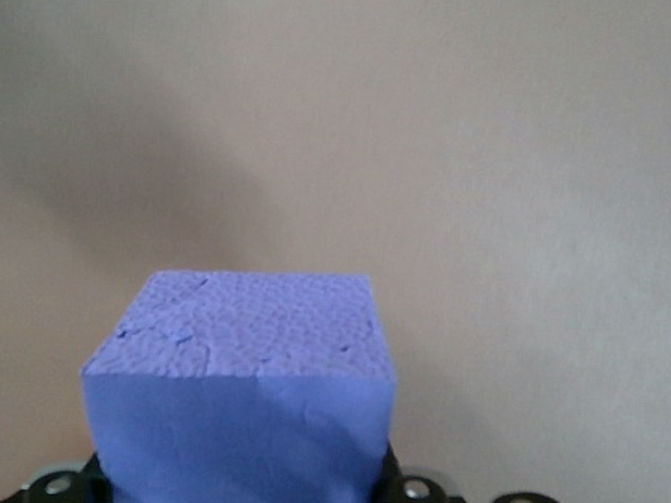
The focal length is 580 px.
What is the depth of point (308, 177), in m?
0.290
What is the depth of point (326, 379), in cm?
10.9
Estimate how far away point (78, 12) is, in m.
0.284
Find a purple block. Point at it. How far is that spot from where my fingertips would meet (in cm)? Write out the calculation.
Where the fingertips would meet: pixel (253, 453), depth ≈ 16.4 cm
Purple block: pixel (240, 391), depth ≈ 11.1 cm
Forward = object depth - fingertip depth = 11.1 - 16.4 = -5.3 cm
Right of the fingertips ≈ 0.1 cm
Down from the fingertips ≈ -3.2 cm
Distance = sqrt(forward^2 + right^2 + down^2) = sqrt((-5.3)^2 + 0.1^2 + (-3.2)^2) = 6.2 cm
